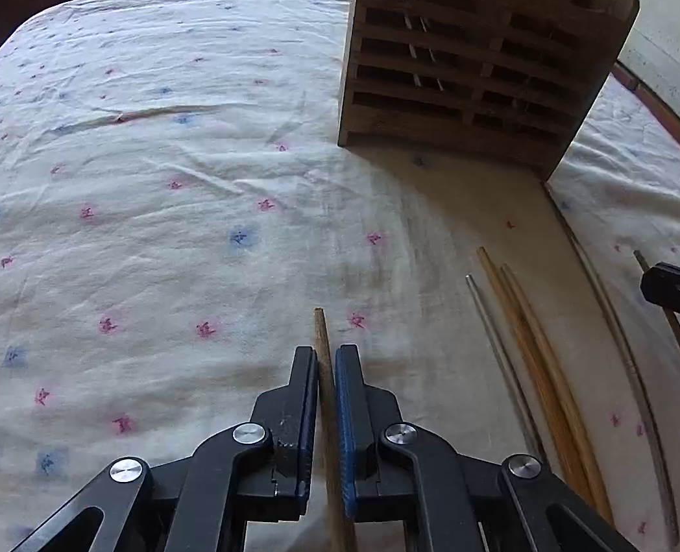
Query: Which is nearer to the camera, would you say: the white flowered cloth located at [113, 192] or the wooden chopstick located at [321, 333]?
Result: wooden chopstick
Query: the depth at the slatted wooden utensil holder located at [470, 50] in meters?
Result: 0.164
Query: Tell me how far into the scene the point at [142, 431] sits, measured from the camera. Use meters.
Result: 0.114
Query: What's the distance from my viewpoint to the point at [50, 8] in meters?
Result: 0.310
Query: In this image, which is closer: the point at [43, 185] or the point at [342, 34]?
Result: point at [43, 185]
